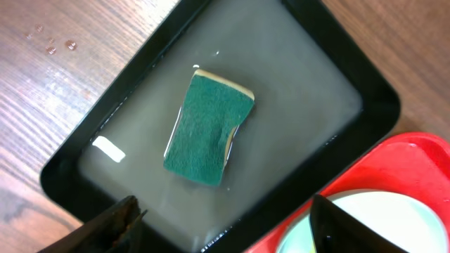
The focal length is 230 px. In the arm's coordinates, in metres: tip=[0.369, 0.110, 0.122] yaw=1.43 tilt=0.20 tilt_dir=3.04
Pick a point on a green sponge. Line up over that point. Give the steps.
Green sponge: at (218, 104)
Where the gripper would land: (225, 135)
Gap right in the picture ≈ -0.006 m
Gap up in the picture ≈ 0.028 m
Picture right, in the arm's axes = (cos(yaw), sin(yaw)) = (cos(1.43), sin(1.43)) = (0.140, 0.990)
Picture up, in the arm's axes = (-sin(yaw), cos(yaw)) = (-0.990, 0.140)
Move = gap right * picture right + gap up * picture up = -0.006 * (0.140, 0.990) + 0.028 * (-0.990, 0.140) = (-0.029, -0.002) m
New position = tip + move = (0.369, 0.110) + (-0.029, -0.002) = (0.340, 0.108) m
Distance to move = sqrt((-0.029)^2 + (-0.002)^2) = 0.029 m
Lined up before the move (within 0.02 m)? 0.029 >= 0.02, so no
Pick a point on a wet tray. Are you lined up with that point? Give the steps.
Wet tray: at (274, 44)
Where the gripper would land: (225, 135)
Gap right in the picture ≈ 0.043 m
Gap up in the picture ≈ 0.077 m
Picture right, in the arm's axes = (cos(yaw), sin(yaw)) = (cos(1.43), sin(1.43)) = (0.140, 0.990)
Picture up, in the arm's axes = (-sin(yaw), cos(yaw)) = (-0.990, 0.140)
Move = gap right * picture right + gap up * picture up = 0.043 * (0.140, 0.990) + 0.077 * (-0.990, 0.140) = (-0.070, 0.053) m
New position = tip + move = (0.369, 0.110) + (-0.070, 0.053) = (0.299, 0.163) m
Distance to move = sqrt((-0.070)^2 + 0.053^2) = 0.088 m
Lined up (within 0.02 m)? 0.088 >= 0.02, so no
